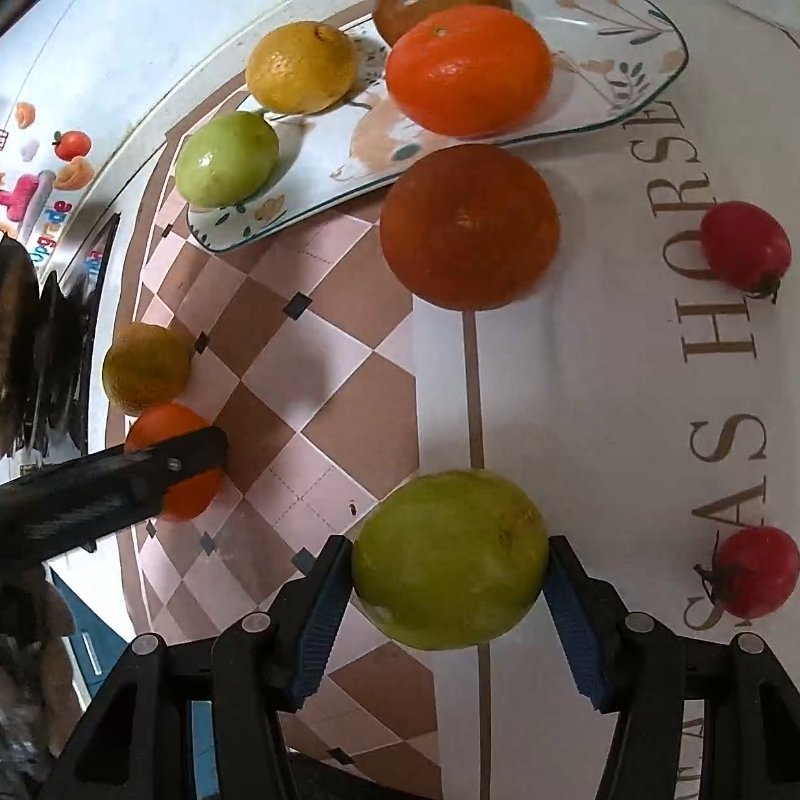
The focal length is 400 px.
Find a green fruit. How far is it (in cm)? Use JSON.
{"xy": [450, 558], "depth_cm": 9.6}
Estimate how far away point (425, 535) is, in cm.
9.8
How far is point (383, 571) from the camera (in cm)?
9.9
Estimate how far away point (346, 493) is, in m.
0.161
